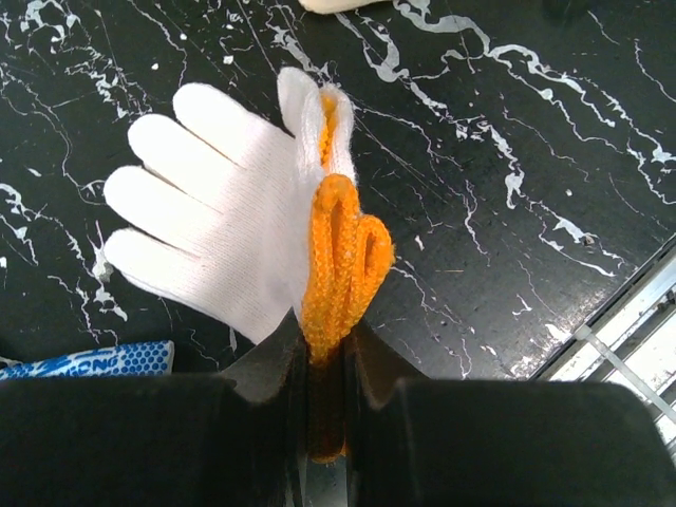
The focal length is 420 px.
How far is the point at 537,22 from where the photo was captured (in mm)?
244

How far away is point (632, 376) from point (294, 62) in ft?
0.848

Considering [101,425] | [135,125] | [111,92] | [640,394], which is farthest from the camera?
[111,92]

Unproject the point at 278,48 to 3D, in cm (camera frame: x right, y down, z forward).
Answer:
(-3.2, -13.1, 25.8)

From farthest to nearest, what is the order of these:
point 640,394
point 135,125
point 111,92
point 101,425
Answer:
point 111,92 > point 135,125 > point 640,394 > point 101,425

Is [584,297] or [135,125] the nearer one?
[584,297]

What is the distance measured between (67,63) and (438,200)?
0.258 m

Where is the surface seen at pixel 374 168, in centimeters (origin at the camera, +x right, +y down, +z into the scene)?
(2.6, -5.1, 24.0)

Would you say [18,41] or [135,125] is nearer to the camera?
[135,125]

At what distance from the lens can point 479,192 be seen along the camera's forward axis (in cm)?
23.2

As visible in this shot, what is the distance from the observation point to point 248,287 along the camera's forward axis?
212 mm

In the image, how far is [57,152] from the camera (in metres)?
0.263

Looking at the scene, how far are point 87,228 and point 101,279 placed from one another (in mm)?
34

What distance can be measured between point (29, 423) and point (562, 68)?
0.288 meters

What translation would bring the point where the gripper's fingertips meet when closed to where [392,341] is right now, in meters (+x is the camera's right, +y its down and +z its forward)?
(0.035, 0.027, 0.075)

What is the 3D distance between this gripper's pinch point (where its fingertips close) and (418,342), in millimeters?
92

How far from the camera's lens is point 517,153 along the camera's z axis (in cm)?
23.3

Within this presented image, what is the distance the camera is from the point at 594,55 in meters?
0.238

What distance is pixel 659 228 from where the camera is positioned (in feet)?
0.721

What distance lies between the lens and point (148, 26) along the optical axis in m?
0.270

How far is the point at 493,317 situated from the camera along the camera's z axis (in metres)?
0.221

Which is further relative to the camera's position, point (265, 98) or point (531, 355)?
point (265, 98)

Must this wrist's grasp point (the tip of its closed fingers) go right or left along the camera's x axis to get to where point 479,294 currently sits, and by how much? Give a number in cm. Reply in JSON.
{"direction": "right", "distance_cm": 8.1}

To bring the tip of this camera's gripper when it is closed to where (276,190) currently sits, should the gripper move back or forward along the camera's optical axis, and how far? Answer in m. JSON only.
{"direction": "forward", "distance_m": 0.063}

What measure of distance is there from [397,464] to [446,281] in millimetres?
199

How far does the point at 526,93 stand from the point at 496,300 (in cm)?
12.2

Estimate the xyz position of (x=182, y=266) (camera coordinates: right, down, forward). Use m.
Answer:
(-0.080, 0.005, 0.223)
